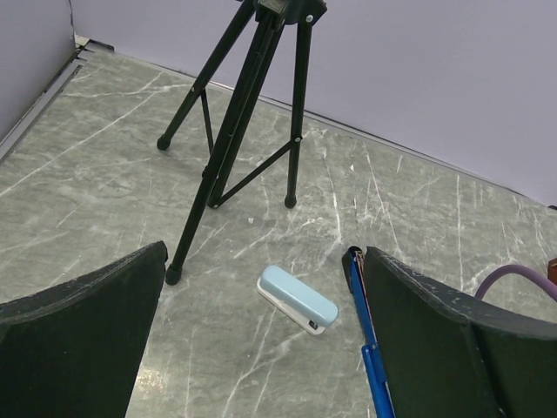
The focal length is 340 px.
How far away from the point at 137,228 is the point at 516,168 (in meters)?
0.811

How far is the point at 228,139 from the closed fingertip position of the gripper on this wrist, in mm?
185

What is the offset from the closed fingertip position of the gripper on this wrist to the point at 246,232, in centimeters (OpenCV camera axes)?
(-3.8, 1.2, 34.1)

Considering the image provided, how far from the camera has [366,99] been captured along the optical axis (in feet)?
2.245

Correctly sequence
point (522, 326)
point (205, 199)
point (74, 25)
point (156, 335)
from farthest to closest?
1. point (74, 25)
2. point (156, 335)
3. point (205, 199)
4. point (522, 326)

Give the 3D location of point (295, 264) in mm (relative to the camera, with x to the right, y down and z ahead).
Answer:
(26, 76, 487)

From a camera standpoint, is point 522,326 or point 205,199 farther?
point 205,199

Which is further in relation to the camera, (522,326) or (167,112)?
(167,112)

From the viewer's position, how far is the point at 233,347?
0.396 meters

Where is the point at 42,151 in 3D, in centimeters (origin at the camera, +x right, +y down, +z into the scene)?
(-31.6, -8.1, 45.3)

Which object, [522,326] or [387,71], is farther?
[387,71]

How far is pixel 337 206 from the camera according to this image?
0.580m

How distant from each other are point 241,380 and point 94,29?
630mm

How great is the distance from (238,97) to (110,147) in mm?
295

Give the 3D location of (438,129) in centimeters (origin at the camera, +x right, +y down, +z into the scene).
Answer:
(34.1, -17.4, 71.8)

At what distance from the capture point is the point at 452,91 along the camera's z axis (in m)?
0.648

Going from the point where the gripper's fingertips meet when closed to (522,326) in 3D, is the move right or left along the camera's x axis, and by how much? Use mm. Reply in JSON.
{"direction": "right", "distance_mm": 52}

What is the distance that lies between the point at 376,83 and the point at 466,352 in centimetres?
66.4

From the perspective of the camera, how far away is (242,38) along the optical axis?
608mm

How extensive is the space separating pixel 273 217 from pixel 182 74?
0.340 metres

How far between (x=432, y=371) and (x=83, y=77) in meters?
0.642

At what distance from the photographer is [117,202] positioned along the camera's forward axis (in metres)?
0.448

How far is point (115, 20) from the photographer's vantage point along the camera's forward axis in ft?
1.927

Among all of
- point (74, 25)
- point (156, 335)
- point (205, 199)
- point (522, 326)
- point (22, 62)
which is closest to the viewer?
point (522, 326)

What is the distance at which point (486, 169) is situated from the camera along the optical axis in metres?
0.788

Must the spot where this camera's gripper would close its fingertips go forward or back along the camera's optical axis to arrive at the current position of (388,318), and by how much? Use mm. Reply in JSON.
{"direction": "back", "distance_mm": 36}

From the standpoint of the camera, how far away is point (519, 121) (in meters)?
0.680
